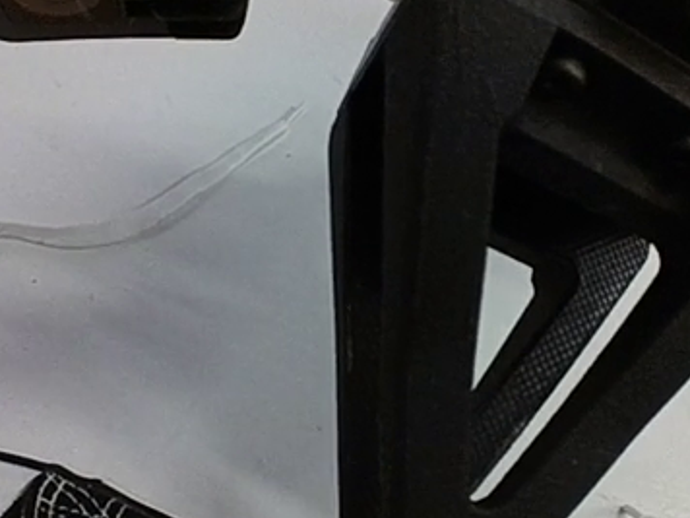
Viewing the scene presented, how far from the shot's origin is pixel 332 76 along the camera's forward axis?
0.35 metres

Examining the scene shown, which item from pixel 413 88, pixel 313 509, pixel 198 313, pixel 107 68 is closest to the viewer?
pixel 413 88

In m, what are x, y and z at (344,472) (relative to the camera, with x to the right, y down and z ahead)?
(0.000, 0.035, 0.103)

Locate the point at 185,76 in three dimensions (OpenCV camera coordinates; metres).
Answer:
(-0.088, -0.098, 0.343)

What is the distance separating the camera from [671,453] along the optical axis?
18.2cm

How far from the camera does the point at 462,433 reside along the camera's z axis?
77mm

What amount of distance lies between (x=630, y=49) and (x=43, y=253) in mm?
224

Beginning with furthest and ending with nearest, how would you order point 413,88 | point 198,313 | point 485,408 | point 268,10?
point 268,10
point 198,313
point 485,408
point 413,88

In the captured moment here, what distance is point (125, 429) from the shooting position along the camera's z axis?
0.18m

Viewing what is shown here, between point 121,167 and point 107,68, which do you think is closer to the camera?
point 121,167

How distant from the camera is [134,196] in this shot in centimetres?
26.4

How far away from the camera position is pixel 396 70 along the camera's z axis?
2.89 inches

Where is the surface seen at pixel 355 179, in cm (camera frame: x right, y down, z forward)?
(0.2, -1.3, 11.0)

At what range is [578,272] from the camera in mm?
116

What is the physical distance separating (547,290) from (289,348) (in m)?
0.11

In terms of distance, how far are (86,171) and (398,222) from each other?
0.24m

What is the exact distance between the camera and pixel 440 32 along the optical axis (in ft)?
0.22

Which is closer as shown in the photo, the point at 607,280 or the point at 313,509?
the point at 607,280

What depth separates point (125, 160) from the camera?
11.13 inches

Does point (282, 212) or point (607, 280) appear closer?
point (607, 280)

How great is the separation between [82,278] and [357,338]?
0.16m

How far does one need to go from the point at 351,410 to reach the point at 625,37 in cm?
6.9

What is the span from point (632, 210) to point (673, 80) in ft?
0.06
